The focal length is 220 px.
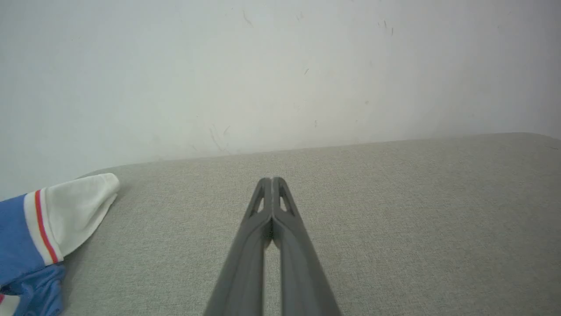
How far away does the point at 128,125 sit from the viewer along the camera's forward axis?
1.710 feet

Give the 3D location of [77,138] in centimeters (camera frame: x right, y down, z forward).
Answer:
(-50.6, -3.5, 52.9)

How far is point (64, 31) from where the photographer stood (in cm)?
40.0

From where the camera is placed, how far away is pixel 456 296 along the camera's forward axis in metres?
0.188

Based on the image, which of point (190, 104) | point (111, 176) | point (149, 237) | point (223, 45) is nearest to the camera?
point (149, 237)

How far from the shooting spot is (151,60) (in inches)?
17.54

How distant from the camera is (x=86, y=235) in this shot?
26.9 centimetres

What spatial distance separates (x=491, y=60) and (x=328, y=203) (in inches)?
22.41

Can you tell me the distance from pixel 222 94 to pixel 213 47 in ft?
0.323

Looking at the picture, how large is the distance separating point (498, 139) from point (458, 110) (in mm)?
152

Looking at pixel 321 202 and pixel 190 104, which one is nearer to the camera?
pixel 321 202

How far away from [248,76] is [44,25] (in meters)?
0.408

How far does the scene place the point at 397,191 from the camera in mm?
306

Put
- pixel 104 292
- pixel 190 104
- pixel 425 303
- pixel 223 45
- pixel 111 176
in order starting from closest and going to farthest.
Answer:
pixel 425 303
pixel 104 292
pixel 111 176
pixel 223 45
pixel 190 104

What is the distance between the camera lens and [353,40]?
0.452 metres

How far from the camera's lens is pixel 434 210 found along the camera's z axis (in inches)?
10.61

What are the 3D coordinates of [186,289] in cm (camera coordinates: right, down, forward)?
(-8.9, 13.2, 20.7)

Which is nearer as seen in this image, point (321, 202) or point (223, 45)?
point (321, 202)

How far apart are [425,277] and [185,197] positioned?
30.9 centimetres

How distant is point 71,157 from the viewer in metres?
0.557

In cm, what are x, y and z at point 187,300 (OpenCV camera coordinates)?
(-8.5, 13.8, 19.9)

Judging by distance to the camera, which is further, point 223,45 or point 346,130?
point 346,130

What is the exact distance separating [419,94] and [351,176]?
353 millimetres
